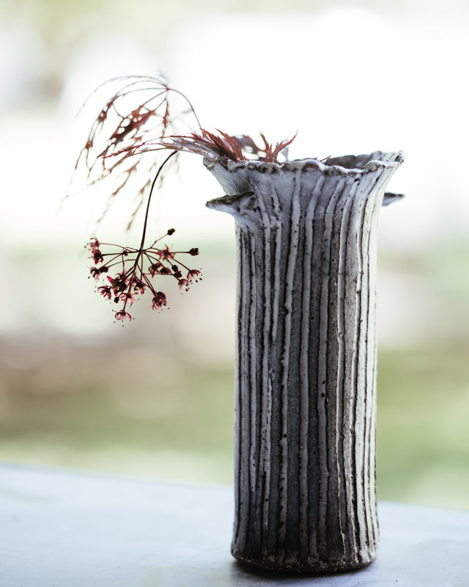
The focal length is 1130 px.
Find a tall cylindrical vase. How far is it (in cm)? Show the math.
Location: (307, 357)
Edges: (304, 571), (307, 161)
Size in the image = √((307 - 304)² + (571 - 161)²) = 410 px
Physical size ≈ 21.3 cm
Depth = focal length · physical size / size in the image = 1130 · 21.3 / 410 = 58.7 cm
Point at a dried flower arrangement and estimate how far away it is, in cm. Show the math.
Location: (147, 169)
Edges: (123, 321), (167, 81)
Size in the image = √((167 - 123)² + (321 - 81)²) = 244 px
Physical size ≈ 13.3 cm
Depth = focal length · physical size / size in the image = 1130 · 13.3 / 244 = 61.6 cm
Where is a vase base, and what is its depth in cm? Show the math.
Location: (303, 565)
Edges: (234, 558), (368, 565)
Size in the image = √((368 - 234)² + (565 - 558)²) = 134 px
Physical size ≈ 7.0 cm
Depth = focal length · physical size / size in the image = 1130 · 7.0 / 134 = 59.0 cm
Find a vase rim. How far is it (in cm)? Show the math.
Location: (318, 164)
Edges: (205, 166), (403, 160)
Size in the image = √((403 - 205)² + (166 - 160)²) = 198 px
Physical size ≈ 10.0 cm
Depth = focal length · physical size / size in the image = 1130 · 10.0 / 198 = 57.1 cm
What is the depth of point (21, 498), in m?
0.742
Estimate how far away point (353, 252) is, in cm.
58.7
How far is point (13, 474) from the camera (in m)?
0.798
